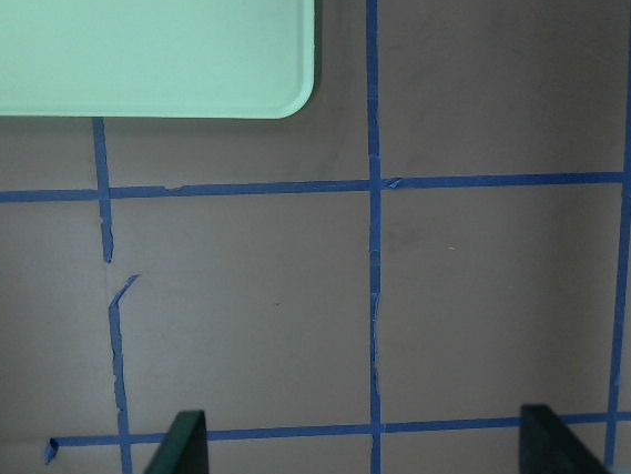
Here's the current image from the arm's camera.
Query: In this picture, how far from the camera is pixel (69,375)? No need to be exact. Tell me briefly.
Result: In this image, the depth of pixel (69,375) is roughly 49 cm.
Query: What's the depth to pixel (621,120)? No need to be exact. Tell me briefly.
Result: Pixel (621,120) has a depth from the camera of 47 cm.
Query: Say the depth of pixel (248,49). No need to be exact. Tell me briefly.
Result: From the lens, pixel (248,49) is about 45 cm away.
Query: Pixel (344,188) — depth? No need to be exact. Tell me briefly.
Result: From the lens, pixel (344,188) is about 47 cm away.
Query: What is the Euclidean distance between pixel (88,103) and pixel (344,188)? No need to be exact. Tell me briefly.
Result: Taking depth into account, pixel (88,103) and pixel (344,188) are 24 cm apart.
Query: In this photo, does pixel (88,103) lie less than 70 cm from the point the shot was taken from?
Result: yes
